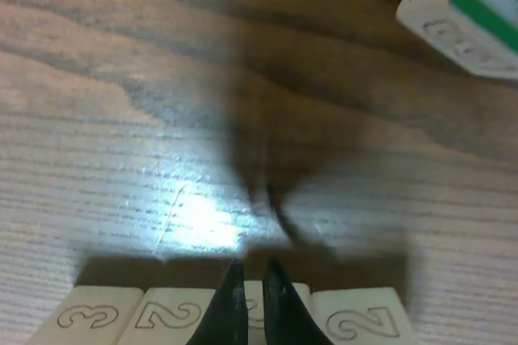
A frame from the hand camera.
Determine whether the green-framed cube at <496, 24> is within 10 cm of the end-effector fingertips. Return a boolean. true
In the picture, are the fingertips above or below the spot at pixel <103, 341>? above
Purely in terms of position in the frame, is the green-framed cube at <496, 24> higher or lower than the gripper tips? higher
